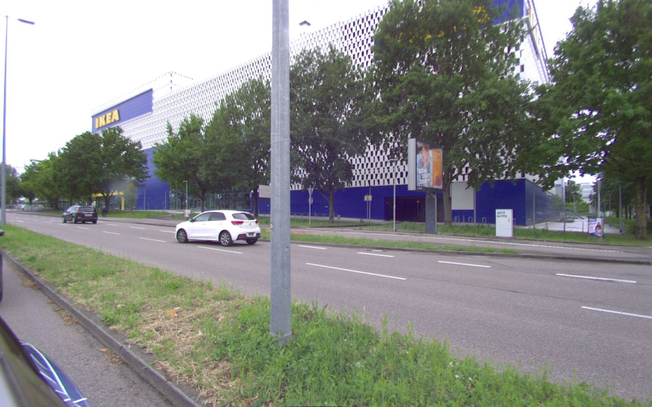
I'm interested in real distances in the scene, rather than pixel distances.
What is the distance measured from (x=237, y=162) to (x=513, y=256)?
37043 millimetres

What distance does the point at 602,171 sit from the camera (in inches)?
856

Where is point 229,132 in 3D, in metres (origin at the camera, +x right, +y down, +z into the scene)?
(-9.95, -7.41, 36.93)

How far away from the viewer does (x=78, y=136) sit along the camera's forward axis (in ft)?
212

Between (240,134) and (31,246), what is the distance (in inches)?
1201

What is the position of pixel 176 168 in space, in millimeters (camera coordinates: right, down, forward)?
(-18983, -4400, 44540)

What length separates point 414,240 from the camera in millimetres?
16748

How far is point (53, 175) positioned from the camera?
61434mm

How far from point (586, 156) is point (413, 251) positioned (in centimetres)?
1539

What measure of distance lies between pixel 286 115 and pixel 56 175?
75.8 m

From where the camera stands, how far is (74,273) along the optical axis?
6335mm

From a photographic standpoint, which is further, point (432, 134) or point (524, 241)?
point (432, 134)

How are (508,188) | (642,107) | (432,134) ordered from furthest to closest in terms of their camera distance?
(508,188), (432,134), (642,107)

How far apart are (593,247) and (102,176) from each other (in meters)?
77.5

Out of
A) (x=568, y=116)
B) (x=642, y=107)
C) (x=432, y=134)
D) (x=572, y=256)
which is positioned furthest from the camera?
(x=432, y=134)

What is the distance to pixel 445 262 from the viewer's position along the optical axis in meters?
10.3

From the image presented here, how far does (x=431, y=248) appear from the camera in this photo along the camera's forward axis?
1314 cm

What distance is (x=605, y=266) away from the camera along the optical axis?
9.78 m

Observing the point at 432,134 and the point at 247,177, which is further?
the point at 247,177

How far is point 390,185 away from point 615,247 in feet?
96.6

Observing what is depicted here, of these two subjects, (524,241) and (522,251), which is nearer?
(522,251)

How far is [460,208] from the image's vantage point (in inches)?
1243

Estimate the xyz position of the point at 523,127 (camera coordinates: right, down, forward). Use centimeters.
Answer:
(1244, -450, 2079)
